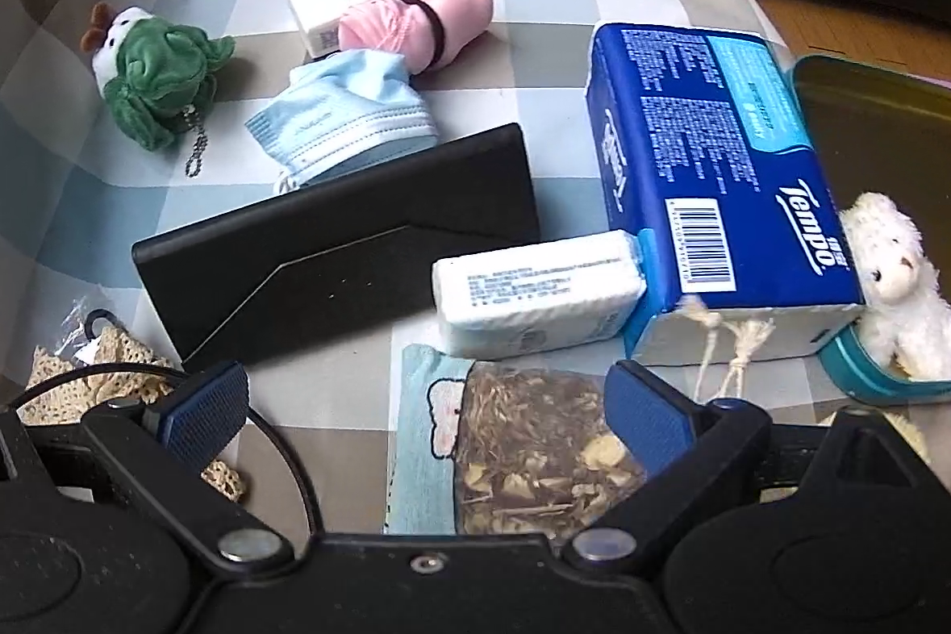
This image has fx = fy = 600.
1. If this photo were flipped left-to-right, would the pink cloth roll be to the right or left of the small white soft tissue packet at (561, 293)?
right
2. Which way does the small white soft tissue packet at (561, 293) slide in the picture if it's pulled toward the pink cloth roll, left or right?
left
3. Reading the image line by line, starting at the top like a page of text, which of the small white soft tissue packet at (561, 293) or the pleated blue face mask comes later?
the small white soft tissue packet
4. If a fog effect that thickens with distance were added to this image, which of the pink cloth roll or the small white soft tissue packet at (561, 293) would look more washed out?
the pink cloth roll
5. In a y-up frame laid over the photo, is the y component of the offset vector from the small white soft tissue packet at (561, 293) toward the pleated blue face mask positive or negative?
positive
